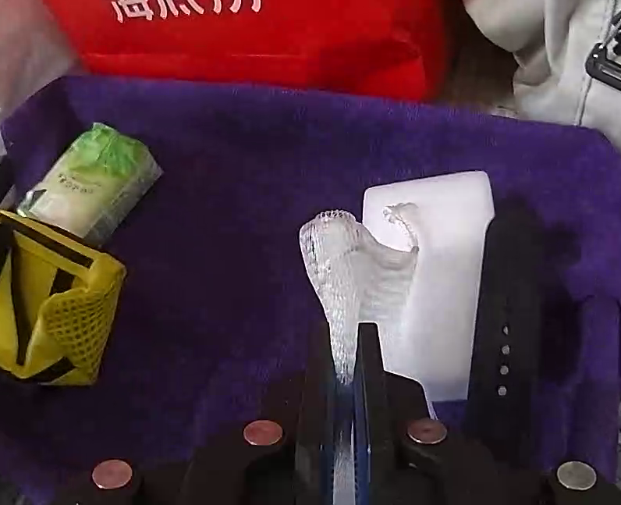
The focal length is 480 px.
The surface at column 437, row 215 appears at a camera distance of 6.5 inches.
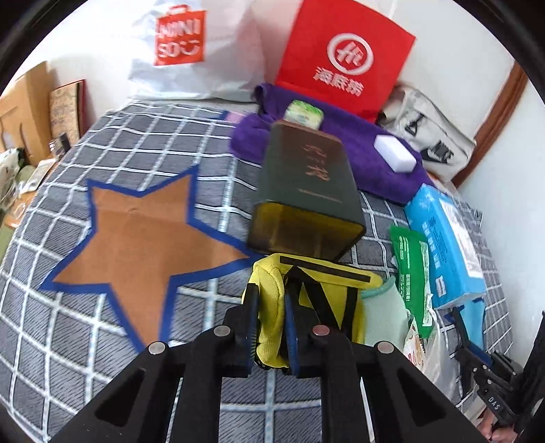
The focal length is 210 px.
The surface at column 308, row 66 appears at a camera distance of 12.3 inches.
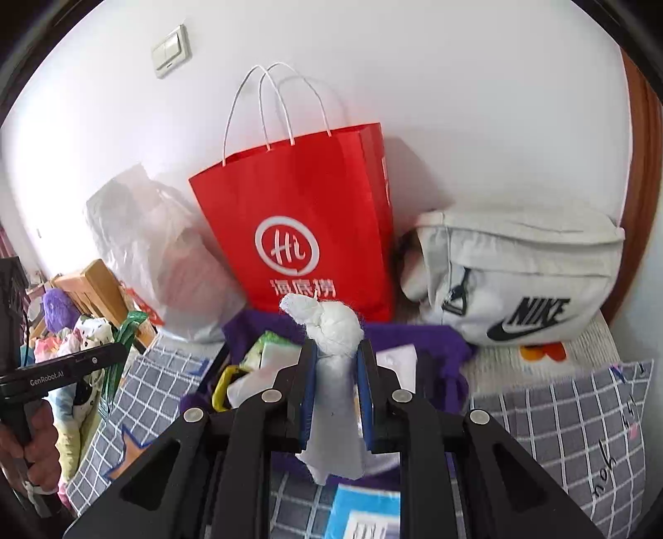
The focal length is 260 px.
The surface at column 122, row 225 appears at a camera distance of 9.9 inches.
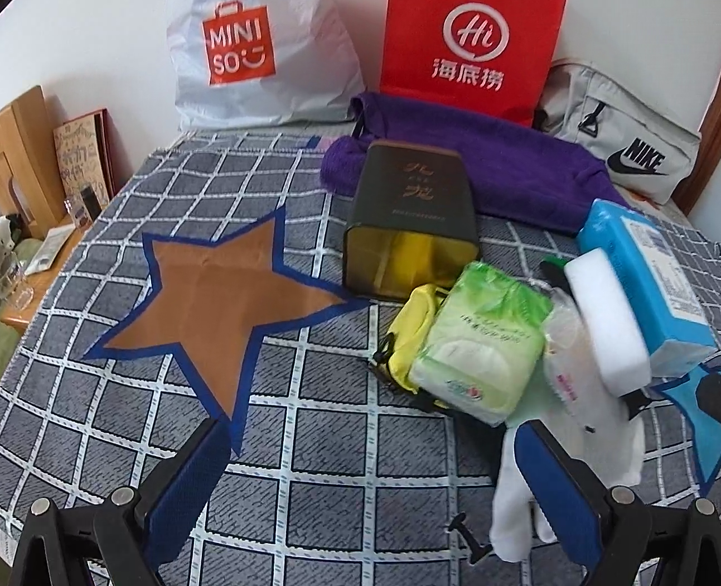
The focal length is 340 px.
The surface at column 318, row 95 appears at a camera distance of 14.6 inches.
